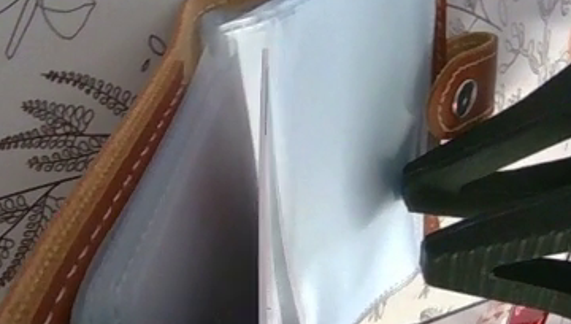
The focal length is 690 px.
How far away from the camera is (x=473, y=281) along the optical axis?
16.4cm

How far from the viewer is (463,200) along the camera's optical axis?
0.179 meters

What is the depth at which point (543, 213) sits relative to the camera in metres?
0.151

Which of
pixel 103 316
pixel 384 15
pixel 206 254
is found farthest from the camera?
pixel 384 15

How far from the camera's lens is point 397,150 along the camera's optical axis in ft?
0.565

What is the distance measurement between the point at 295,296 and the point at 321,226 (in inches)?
0.66

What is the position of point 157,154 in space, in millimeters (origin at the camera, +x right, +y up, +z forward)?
(-20, 1, 109)

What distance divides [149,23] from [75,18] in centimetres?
1.4

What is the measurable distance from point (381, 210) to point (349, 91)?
1.58 inches

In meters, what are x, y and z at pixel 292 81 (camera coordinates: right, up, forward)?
(0.001, 0.016, 0.133)

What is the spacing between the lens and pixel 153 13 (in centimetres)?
11.4

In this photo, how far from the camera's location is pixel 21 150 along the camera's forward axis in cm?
10.3

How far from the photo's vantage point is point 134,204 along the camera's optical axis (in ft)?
0.334

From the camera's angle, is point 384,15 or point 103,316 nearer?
point 103,316

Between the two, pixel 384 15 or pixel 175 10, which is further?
pixel 384 15

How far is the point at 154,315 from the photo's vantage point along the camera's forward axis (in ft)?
0.329

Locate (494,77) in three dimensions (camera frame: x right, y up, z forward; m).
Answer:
(0.053, 0.022, 0.178)

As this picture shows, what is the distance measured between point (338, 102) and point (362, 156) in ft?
0.063

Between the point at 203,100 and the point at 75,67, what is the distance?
2.2cm

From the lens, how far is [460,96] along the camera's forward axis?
167 mm

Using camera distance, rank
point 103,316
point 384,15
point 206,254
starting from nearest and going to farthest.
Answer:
1. point 103,316
2. point 206,254
3. point 384,15

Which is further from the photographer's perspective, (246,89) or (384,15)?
(384,15)
